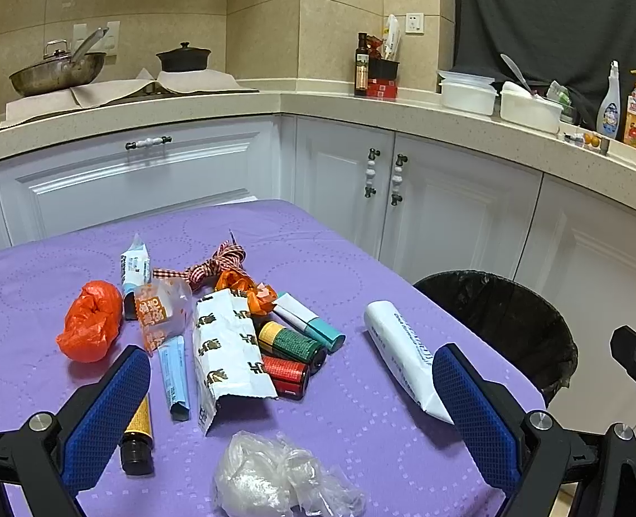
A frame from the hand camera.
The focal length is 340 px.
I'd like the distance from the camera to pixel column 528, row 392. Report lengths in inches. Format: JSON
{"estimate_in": 9.4}
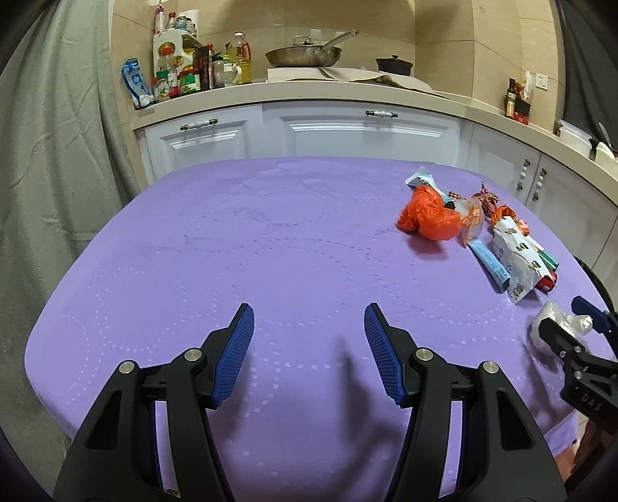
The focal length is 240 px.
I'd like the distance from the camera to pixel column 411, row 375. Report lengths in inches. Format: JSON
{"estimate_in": 2.7}
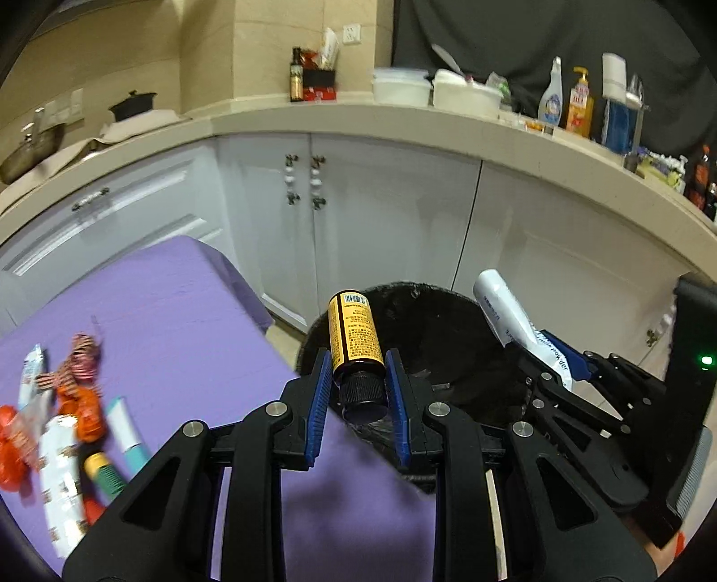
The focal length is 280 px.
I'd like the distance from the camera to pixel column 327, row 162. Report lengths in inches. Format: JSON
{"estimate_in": 20.3}
